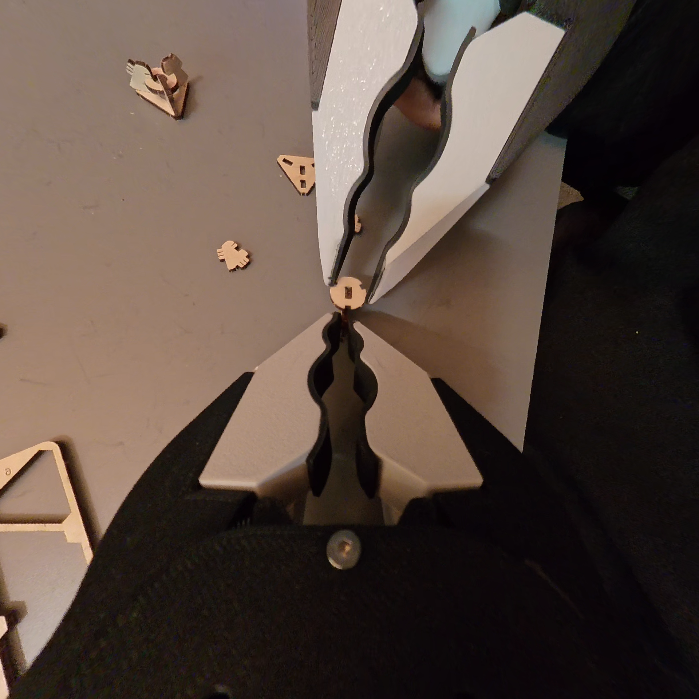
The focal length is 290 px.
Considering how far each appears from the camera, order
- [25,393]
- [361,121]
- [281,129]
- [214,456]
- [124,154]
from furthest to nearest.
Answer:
[281,129], [124,154], [25,393], [361,121], [214,456]

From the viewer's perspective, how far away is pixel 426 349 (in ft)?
0.55

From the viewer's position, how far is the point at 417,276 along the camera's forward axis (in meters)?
0.18

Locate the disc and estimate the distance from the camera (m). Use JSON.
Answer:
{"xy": [347, 297], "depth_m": 0.140}

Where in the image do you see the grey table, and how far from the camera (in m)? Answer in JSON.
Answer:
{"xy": [113, 340], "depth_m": 0.138}

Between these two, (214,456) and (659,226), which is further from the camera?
(659,226)

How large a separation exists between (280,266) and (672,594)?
233 mm

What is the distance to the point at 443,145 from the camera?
10.1cm

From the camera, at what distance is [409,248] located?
0.12m

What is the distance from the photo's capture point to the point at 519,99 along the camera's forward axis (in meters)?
0.09

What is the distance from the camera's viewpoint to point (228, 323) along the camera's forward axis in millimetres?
150

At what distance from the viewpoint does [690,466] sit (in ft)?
0.44

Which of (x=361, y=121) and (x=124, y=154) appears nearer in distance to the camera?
(x=361, y=121)

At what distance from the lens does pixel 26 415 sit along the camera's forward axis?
0.12m

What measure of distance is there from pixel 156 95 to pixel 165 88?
0.059ft

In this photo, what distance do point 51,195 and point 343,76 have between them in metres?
0.16

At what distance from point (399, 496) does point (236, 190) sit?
7.09 inches

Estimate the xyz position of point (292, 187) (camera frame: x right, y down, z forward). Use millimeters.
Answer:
(-34, -98, 178)

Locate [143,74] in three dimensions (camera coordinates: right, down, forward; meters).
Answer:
(-0.115, -0.153, 0.164)
